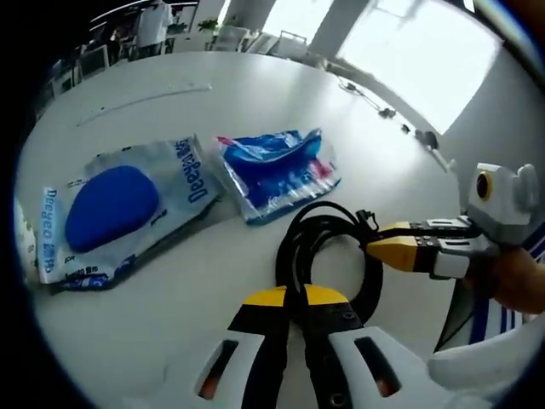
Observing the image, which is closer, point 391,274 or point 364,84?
point 391,274

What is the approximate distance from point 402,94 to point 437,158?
4.100 feet

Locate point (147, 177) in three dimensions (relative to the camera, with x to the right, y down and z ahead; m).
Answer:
(-0.127, -0.029, 0.123)

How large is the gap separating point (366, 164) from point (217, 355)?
0.325 m

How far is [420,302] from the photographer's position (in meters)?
0.165

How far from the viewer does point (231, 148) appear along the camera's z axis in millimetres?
136

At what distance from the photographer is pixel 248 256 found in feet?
0.440

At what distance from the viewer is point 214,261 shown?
12.2 centimetres

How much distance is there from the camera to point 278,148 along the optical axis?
211mm

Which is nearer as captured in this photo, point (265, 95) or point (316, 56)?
point (265, 95)

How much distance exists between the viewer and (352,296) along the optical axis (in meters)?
0.143

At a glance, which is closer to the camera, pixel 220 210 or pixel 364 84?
pixel 220 210

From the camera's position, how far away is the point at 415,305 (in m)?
0.160

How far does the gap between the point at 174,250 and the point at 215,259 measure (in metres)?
0.033

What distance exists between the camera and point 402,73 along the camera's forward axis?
1.319m

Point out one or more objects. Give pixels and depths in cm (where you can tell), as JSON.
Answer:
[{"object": "blue packet", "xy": [277, 170], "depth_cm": 17.8}, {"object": "coiled black cable", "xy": [328, 223]}, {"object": "thin pale strip", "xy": [145, 100]}, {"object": "blue lid", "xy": [111, 213]}, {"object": "white table", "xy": [255, 94], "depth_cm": 31.1}]

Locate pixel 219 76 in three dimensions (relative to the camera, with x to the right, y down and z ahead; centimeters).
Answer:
(-17.5, -33.1, 33.0)

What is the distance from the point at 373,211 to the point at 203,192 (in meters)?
0.201
